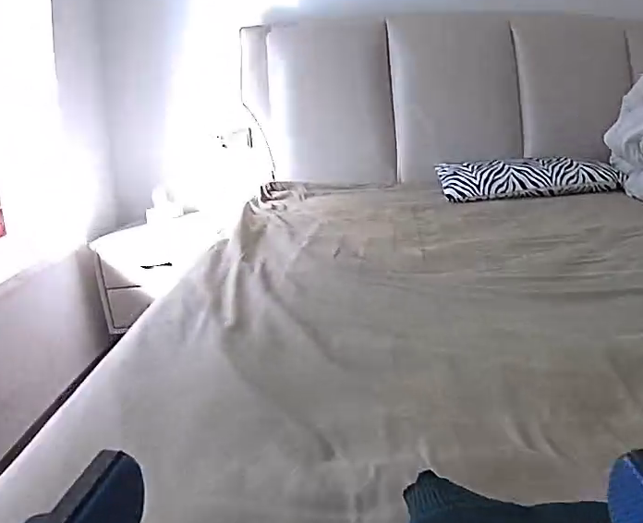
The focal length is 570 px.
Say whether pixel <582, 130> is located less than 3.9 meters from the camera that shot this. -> yes
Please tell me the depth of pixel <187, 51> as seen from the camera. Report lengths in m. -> 2.1
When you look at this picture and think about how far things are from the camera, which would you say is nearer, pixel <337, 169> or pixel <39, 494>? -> pixel <39, 494>
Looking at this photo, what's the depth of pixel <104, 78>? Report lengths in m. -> 2.1
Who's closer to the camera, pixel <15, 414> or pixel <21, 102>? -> pixel <15, 414>
